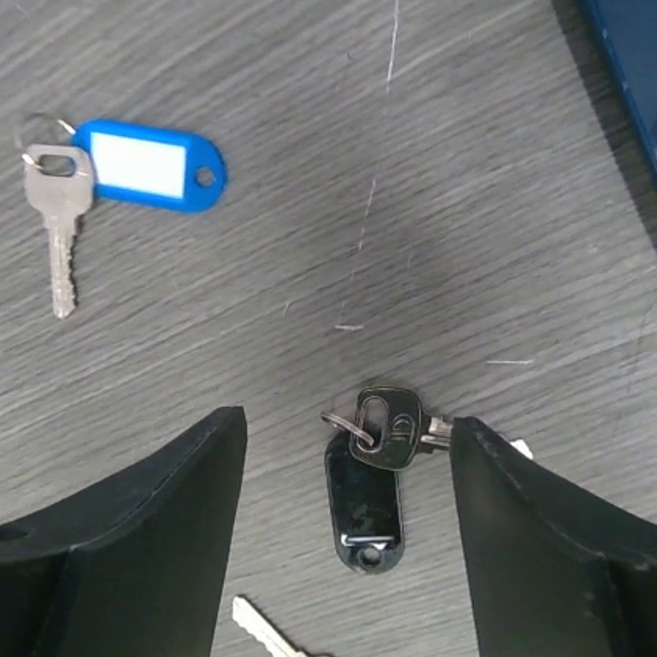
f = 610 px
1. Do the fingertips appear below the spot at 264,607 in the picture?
no
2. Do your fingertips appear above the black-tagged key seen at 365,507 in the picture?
yes
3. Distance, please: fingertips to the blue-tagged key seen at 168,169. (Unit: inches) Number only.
3.6
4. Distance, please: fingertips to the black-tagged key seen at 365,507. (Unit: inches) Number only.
1.9
